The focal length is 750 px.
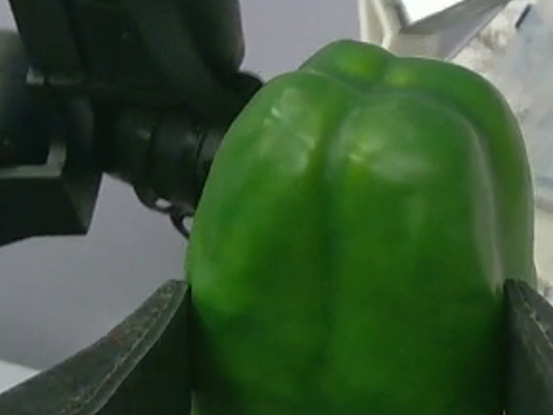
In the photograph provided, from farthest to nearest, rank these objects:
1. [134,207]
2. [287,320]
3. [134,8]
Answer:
1. [134,207]
2. [134,8]
3. [287,320]

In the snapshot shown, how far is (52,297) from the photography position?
81.1cm

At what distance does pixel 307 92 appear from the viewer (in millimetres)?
121

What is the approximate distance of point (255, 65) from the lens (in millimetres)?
742

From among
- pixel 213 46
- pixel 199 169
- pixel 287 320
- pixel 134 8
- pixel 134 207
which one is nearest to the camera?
pixel 287 320

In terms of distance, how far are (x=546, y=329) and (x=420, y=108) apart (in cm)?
4.0

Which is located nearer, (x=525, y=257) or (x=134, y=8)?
(x=525, y=257)

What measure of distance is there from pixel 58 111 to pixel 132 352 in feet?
0.635

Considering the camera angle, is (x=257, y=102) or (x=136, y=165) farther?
(x=136, y=165)

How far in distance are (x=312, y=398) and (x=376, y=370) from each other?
13mm

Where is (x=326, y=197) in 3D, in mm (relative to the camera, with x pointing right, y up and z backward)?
(8, 1, -117)

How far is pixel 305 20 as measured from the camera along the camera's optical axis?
0.736 metres

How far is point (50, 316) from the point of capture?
0.821m

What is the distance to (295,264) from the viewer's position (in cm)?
12.0

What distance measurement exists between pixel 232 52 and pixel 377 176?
6.55 inches

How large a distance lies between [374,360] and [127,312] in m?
0.754

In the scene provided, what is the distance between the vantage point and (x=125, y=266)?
822mm

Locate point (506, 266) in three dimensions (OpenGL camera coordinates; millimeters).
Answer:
(41, -11, -131)

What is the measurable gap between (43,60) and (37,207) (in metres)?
0.056

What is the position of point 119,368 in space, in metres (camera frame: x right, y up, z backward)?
(-0.020, -0.021, -0.104)

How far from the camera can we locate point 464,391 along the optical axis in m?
0.123

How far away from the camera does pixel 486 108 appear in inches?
5.11

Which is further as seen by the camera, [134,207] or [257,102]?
[134,207]
